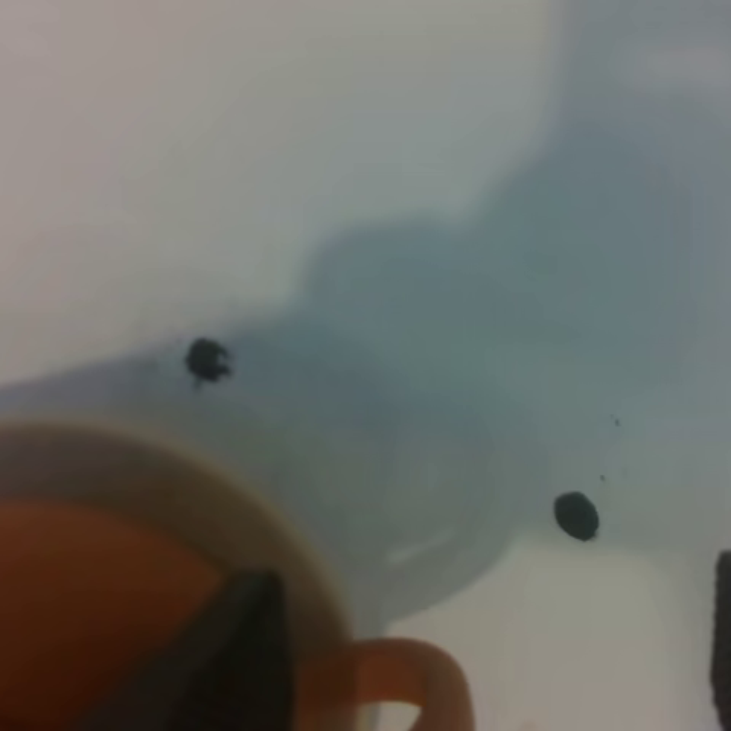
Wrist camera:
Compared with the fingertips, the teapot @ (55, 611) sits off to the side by 2.7 inches left.
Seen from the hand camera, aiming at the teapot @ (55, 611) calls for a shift down.
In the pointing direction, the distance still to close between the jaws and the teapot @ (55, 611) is 1.0 inches.
